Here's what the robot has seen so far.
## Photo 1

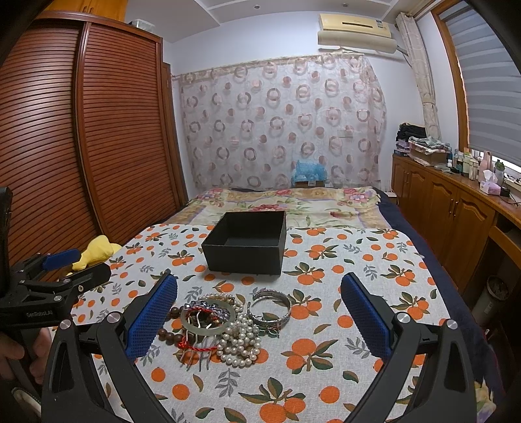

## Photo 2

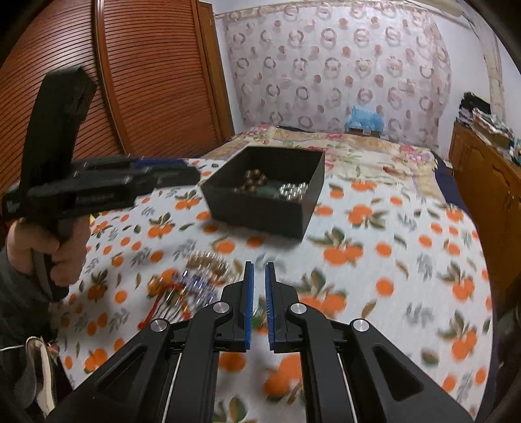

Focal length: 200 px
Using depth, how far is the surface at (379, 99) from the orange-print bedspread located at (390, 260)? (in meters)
1.98
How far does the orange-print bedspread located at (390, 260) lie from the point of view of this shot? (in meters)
0.18
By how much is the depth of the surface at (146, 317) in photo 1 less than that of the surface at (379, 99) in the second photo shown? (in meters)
1.32
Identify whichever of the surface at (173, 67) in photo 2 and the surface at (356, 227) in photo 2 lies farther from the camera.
surface at (173, 67) in photo 2
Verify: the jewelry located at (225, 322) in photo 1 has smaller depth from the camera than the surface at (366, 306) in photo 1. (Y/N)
N.
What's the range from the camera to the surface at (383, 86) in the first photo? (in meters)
1.49
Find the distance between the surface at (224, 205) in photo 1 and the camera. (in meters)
1.43
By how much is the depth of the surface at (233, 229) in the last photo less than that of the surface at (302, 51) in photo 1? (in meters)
1.30
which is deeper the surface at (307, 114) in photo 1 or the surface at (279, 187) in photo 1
surface at (279, 187) in photo 1
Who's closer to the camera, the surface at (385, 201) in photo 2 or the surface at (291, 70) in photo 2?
surface at (385, 201) in photo 2
